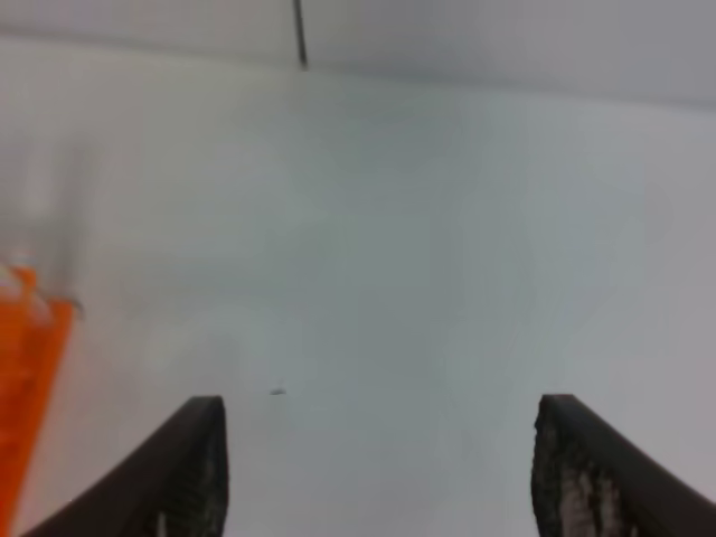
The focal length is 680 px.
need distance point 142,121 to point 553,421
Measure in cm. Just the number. 39.6
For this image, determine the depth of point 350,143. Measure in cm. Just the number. 44.5
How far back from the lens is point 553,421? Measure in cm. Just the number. 10.9
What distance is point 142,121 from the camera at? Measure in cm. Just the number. 44.5
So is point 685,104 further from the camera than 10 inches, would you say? yep
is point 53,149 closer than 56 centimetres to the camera yep
